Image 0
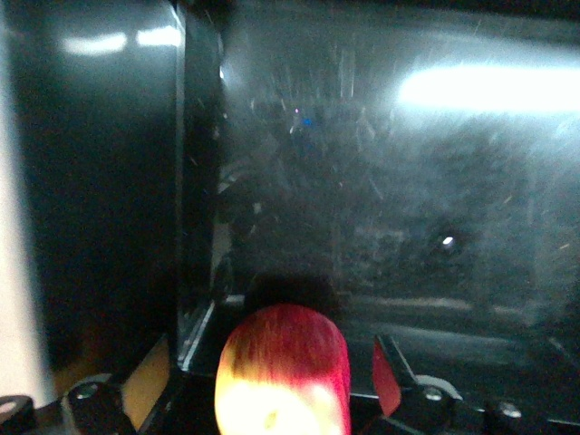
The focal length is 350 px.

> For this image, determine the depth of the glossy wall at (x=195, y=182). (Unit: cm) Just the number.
19
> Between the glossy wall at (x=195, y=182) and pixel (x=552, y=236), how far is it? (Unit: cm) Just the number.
20
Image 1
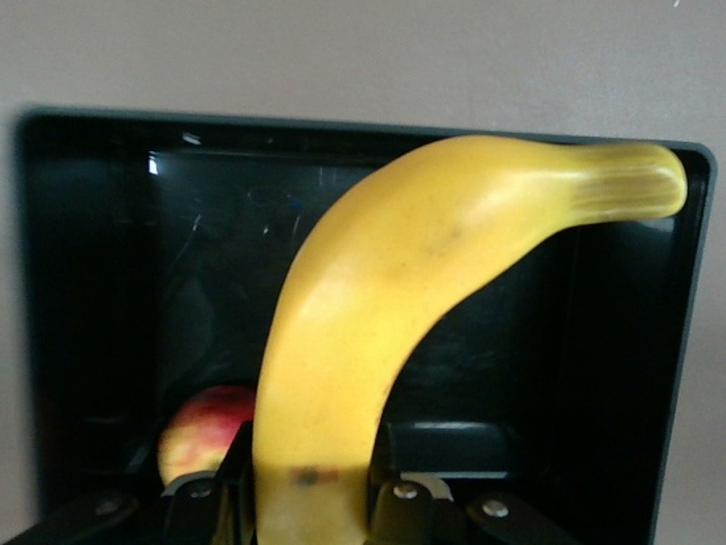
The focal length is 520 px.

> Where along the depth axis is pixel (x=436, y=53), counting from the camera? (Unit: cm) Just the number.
32
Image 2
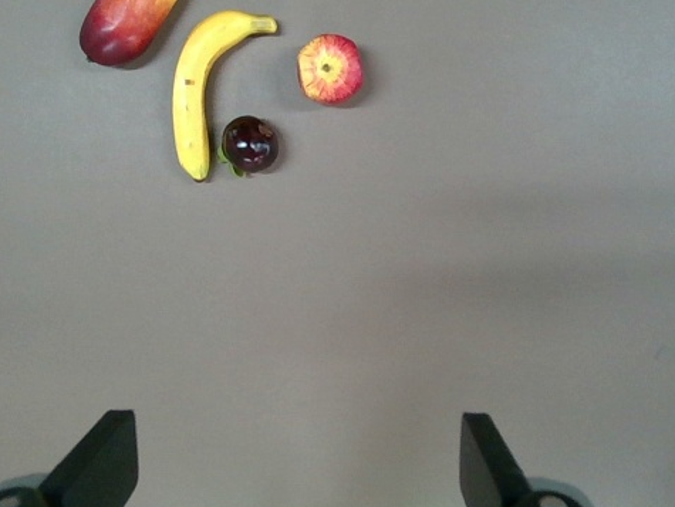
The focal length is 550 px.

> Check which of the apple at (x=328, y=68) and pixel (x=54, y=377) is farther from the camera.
pixel (x=54, y=377)
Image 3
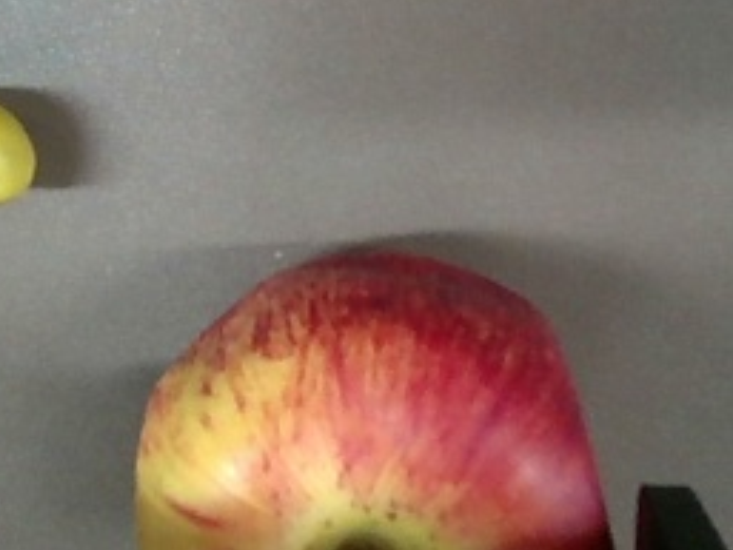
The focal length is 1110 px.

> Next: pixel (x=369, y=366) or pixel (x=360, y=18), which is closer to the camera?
pixel (x=369, y=366)
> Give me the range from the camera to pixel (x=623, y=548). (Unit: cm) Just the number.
20
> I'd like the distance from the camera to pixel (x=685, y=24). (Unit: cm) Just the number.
18
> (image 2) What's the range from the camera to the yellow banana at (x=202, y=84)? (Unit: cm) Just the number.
57
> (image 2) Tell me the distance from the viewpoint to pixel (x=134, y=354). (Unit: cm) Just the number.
68
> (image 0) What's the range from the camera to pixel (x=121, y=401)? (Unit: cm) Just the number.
11
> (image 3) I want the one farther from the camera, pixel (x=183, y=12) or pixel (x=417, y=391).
pixel (x=183, y=12)
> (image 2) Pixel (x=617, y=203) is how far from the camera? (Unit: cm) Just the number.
62
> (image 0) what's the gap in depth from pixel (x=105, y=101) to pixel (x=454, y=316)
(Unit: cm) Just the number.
9
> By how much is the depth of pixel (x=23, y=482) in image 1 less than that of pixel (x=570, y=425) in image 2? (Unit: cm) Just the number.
34
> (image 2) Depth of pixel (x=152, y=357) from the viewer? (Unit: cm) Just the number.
68
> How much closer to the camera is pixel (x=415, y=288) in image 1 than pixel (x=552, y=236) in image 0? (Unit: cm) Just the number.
7
